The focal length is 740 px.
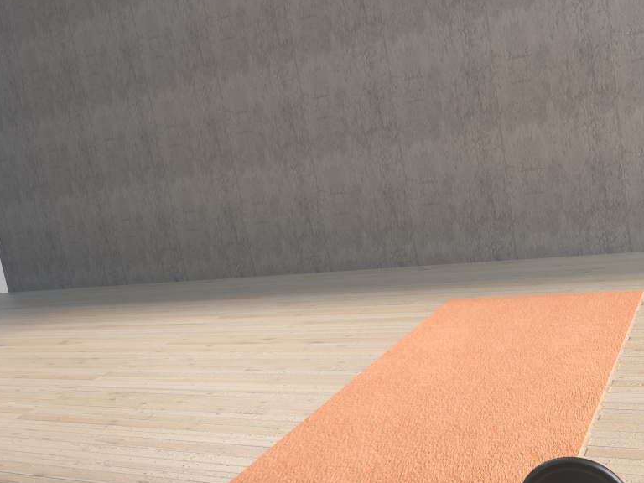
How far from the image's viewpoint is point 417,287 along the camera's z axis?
130 inches

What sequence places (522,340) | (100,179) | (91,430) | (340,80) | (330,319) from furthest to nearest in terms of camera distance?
1. (100,179)
2. (340,80)
3. (330,319)
4. (522,340)
5. (91,430)

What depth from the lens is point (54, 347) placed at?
10.9ft

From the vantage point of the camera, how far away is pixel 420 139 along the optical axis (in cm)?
361

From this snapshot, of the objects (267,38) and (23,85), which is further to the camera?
(23,85)

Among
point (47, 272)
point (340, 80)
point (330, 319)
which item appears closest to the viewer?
point (330, 319)

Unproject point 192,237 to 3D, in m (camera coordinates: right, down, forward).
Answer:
(-0.77, -0.02, 4.41)

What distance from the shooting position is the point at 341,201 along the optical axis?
389cm

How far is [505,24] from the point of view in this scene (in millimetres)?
3322

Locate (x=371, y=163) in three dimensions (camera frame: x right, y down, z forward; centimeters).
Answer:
(25, -39, 376)

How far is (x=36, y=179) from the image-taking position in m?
4.93

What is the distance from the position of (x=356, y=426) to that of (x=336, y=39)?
2364 mm

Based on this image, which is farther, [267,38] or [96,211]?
[96,211]

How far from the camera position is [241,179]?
4156 millimetres

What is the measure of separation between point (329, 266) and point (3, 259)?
8.59 ft

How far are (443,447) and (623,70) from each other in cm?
213

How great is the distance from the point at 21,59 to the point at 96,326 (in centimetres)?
211

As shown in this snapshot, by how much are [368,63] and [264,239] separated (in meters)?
1.13

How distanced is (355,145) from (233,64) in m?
0.83

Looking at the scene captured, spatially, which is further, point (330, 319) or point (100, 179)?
point (100, 179)

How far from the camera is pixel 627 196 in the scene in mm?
3222

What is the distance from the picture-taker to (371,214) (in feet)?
12.5

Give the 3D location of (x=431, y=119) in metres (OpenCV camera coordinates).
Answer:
(0.52, -0.58, 3.57)
